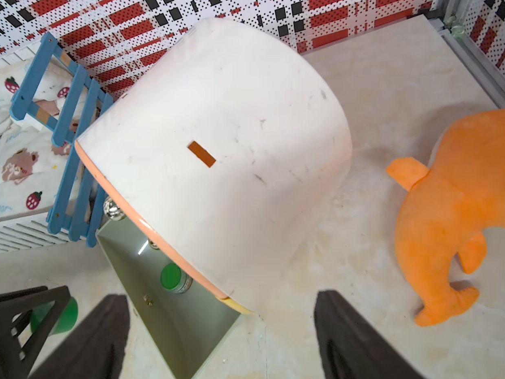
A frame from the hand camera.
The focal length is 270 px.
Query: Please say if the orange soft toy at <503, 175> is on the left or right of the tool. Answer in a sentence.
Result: Compared with the jaws, the orange soft toy at <503, 175> is off to the right.
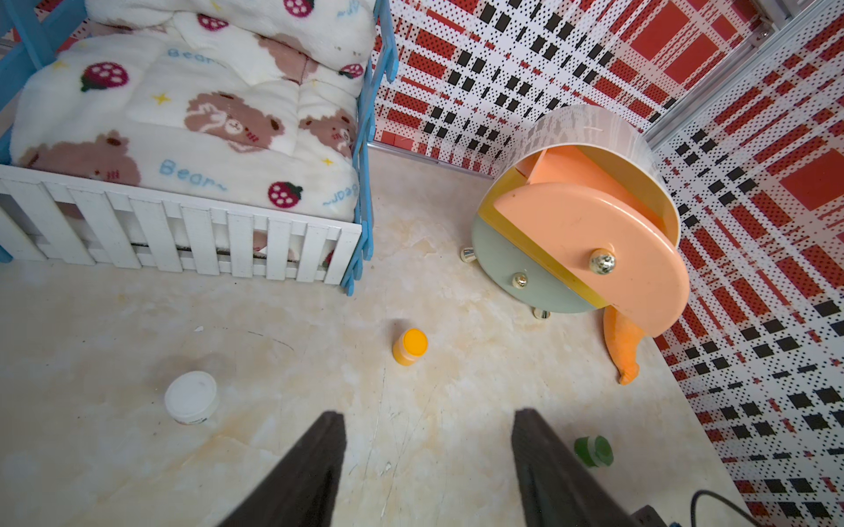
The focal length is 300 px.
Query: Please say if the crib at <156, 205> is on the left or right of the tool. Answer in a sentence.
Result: Compared with the jaws, the crib at <156, 205> is off to the left.
